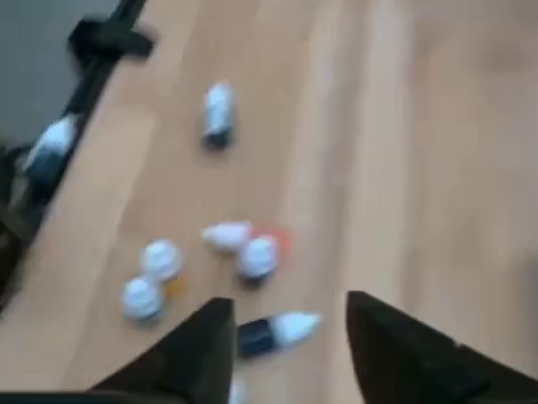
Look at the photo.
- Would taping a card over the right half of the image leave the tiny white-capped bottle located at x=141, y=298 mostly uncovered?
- yes
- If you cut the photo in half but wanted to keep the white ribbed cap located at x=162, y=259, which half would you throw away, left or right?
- right
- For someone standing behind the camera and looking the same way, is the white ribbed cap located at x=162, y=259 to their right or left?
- left
